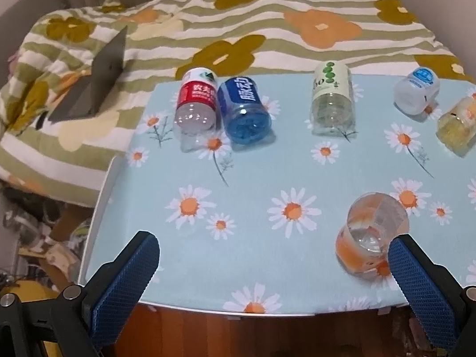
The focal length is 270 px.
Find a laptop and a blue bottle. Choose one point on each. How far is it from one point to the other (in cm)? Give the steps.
Laptop: at (83, 100), depth ≈ 76.6 cm
Blue bottle: at (246, 118), depth ≈ 35.5 cm
Gap in the image plane ≈ 64.3 cm
Depth gap = 76.6 − 35.5 = 41.1 cm
Straight-line distance = √(gap in the image plane² + depth gap²) = √(64.3² + 41.1²) = 76.3 cm
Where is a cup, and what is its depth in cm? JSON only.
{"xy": [376, 218], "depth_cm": 27.7}
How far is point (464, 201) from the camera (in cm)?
31.7
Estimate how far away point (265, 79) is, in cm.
48.0
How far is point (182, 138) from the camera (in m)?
0.406
